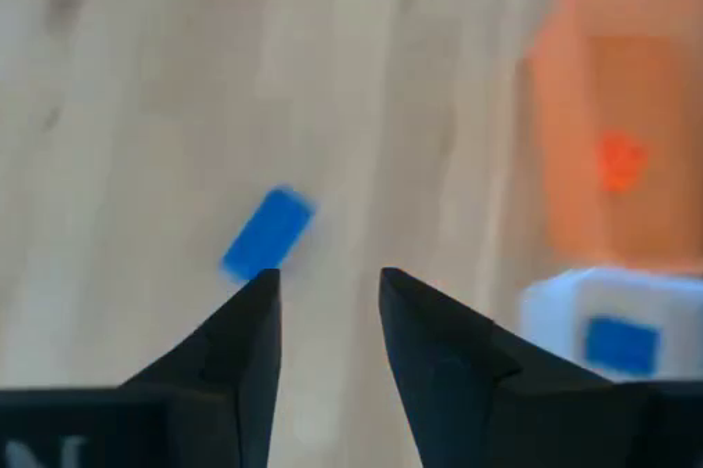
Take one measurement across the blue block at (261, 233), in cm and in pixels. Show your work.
Physical span ≈ 3.4 cm
Edge pixels: (247, 223), (288, 253)
Span in the image = √((288 - 247)² + (253 - 223)²) = 51 px
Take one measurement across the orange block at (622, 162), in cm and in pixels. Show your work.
Physical span ≈ 4.0 cm
Edge pixels: (622, 133), (622, 191)
Span in the image = 191 - 133 = 58 px
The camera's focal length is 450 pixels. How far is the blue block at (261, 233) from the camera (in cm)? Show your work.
Distance = focal length × physical span / span in the image = 450 × 3.4 / 51 = 30.0 cm
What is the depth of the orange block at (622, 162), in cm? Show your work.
Distance = focal length × physical span / span in the image = 450 × 4.0 / 58 = 31.0 cm
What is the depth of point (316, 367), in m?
0.306
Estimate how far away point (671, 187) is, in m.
0.316
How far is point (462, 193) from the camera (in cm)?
32.1
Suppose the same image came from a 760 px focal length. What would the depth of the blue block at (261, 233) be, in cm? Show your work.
Distance = focal length × physical span / span in the image = 760 × 3.4 / 51 = 50.7 cm
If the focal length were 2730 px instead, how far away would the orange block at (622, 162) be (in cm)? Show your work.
Distance = focal length × physical span / span in the image = 2730 × 4.0 / 58 = 188.3 cm
